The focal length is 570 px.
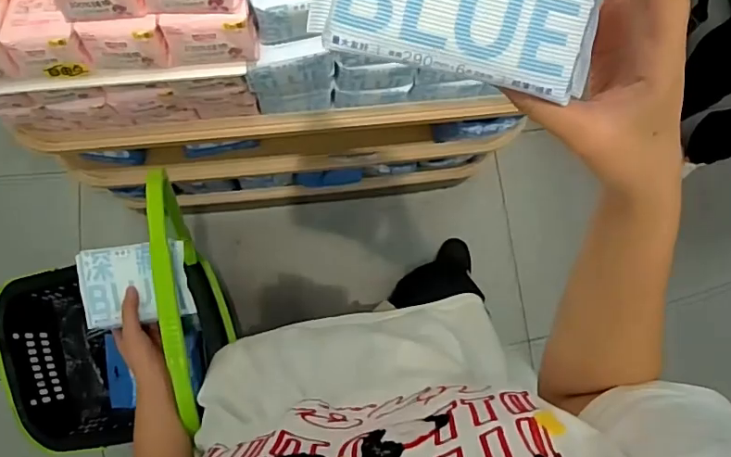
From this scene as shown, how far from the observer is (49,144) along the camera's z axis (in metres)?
0.87

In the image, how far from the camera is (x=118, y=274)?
61.6 centimetres

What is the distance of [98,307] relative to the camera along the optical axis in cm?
59.7

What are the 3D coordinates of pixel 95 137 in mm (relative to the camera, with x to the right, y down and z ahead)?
(-461, -133, 884)

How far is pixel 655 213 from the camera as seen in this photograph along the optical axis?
28.7 centimetres

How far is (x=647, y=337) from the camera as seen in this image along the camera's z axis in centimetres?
35.8

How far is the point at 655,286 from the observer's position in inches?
12.97

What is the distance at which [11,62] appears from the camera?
57.1 cm

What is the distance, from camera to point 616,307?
336 mm

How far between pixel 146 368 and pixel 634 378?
1.548 feet

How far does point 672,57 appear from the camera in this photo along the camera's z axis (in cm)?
21.3

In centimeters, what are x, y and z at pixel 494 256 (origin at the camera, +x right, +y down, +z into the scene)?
(33.9, 8.0, 150.1)

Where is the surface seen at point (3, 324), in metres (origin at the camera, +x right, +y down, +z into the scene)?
(-0.765, 0.246, 1.032)
